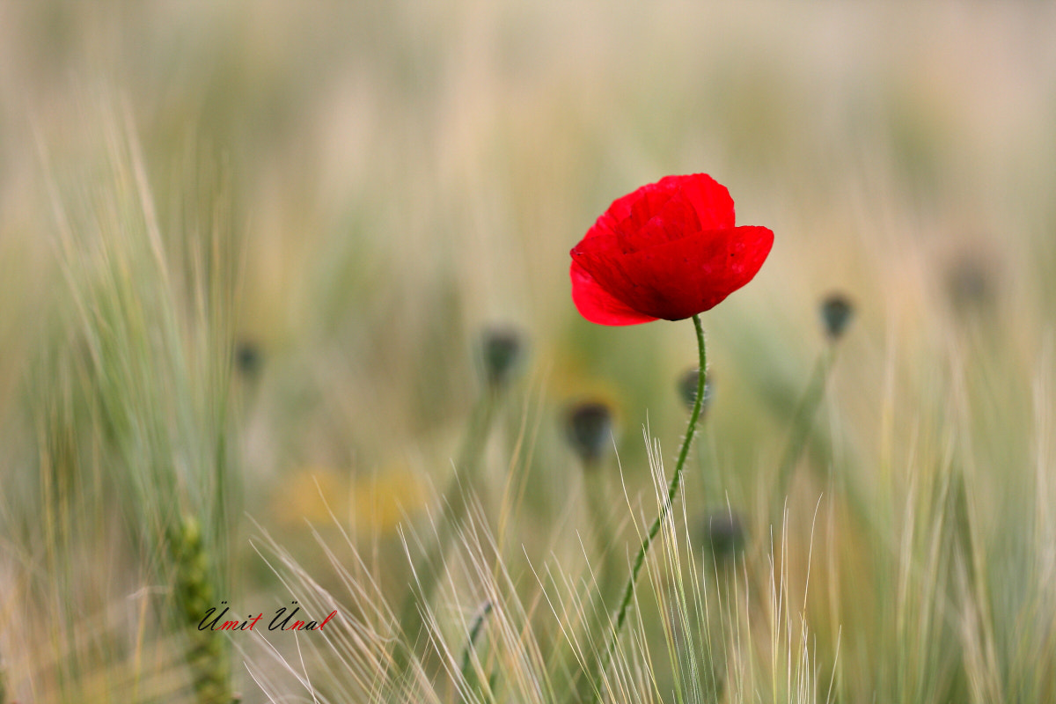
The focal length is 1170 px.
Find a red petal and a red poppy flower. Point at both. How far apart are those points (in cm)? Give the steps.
Red petal: pixel (680, 269), depth ~ 30.0 cm
Red poppy flower: pixel (664, 253), depth ~ 29.6 cm
Gap in the image plane ~ 0.6 cm
Depth gap = 30.0 - 29.6 = 0.4 cm
Distance = sqrt(gap in the image plane**2 + depth gap**2) = sqrt(0.6**2 + 0.4**2) = 0.7 cm
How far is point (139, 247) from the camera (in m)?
0.444
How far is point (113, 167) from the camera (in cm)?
44.2
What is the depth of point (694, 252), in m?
0.297
